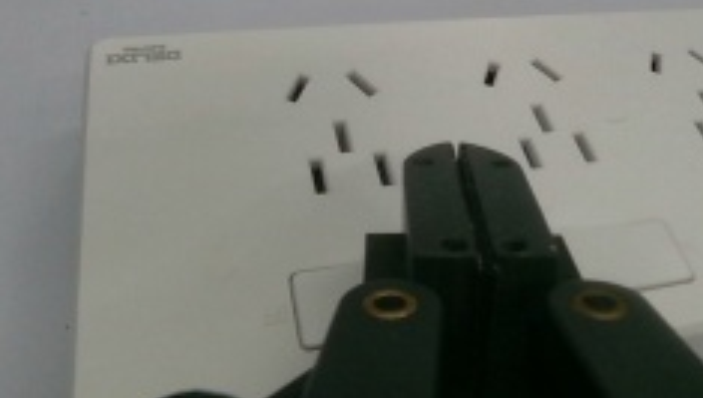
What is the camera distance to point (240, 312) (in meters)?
0.108

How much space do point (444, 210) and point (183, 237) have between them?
0.050m

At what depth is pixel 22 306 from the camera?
0.429ft

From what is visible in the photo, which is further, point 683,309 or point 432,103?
point 432,103

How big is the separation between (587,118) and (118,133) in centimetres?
9.8

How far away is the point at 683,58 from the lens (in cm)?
15.6

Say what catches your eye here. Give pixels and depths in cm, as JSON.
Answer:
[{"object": "white power strip", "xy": [653, 121], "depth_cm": 14.1}]

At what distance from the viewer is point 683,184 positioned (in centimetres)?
13.1

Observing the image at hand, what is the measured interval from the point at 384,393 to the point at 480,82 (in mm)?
98

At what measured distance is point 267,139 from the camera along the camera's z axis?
0.129 m

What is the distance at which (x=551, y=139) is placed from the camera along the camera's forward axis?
135mm

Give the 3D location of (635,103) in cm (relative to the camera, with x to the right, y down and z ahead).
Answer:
(6.5, -2.2, 14.4)

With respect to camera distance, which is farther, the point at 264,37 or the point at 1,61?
the point at 1,61

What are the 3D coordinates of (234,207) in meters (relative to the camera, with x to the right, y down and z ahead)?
(-0.021, 0.001, 0.119)

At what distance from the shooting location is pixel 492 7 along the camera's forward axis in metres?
0.200

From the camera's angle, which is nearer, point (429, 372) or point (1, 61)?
point (429, 372)

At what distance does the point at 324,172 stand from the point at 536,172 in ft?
0.141

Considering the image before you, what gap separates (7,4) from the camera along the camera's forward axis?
0.180 metres
